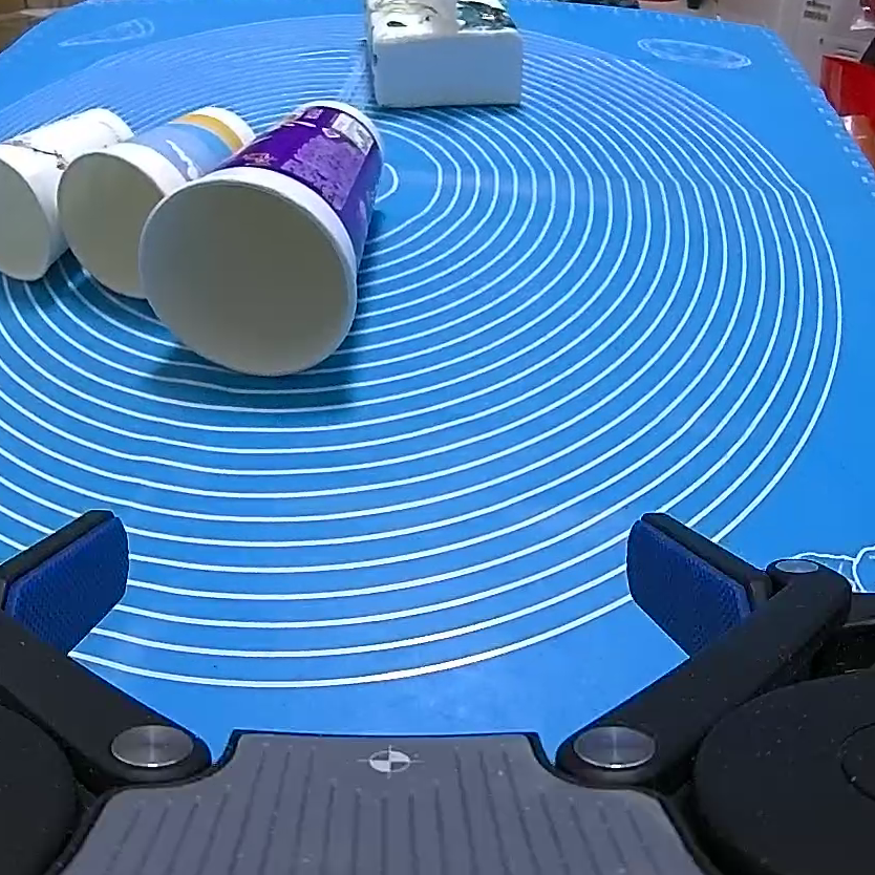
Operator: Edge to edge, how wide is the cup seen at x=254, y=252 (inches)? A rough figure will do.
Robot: 3 in
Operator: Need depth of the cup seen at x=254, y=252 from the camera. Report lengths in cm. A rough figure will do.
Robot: 27 cm
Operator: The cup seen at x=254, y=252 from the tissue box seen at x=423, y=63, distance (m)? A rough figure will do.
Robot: 0.24 m
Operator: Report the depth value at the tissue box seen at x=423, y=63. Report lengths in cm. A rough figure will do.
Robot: 45 cm
